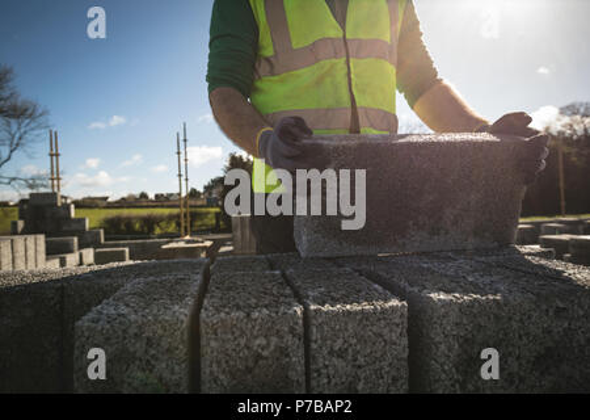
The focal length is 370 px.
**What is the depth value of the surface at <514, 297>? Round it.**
18 inches

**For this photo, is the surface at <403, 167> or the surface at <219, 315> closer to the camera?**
The surface at <219, 315>

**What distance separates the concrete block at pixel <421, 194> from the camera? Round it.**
27 inches

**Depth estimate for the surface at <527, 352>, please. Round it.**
18 inches

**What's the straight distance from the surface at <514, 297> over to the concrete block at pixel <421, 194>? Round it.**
11 inches

